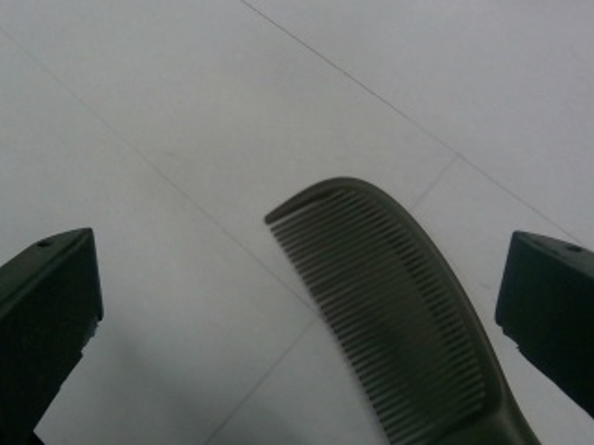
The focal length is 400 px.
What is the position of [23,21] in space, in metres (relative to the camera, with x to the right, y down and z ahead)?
(-0.141, -0.104, 0.195)

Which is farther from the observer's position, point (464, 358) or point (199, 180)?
point (199, 180)

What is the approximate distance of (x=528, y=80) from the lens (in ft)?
0.632

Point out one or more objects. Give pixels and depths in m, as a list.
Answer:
- dark olive comb (396,306): 0.162 m

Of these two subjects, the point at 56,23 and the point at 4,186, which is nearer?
the point at 4,186

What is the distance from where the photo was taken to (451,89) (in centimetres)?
19.1

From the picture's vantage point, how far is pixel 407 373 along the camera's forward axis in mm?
156

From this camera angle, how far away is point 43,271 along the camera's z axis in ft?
0.222

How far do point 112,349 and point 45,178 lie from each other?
8.4 cm

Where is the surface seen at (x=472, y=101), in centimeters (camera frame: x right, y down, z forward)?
(7.9, -5.5, 19.0)

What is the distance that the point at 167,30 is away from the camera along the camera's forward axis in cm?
19.5

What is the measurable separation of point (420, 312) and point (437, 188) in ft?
0.177

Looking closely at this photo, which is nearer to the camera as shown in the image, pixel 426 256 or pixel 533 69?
pixel 426 256

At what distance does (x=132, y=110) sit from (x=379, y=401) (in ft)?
0.541

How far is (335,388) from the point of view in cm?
15.8

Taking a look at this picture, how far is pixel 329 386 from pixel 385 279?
1.86 inches

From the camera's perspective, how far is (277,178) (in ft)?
0.583

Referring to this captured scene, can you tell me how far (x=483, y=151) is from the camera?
18.4cm
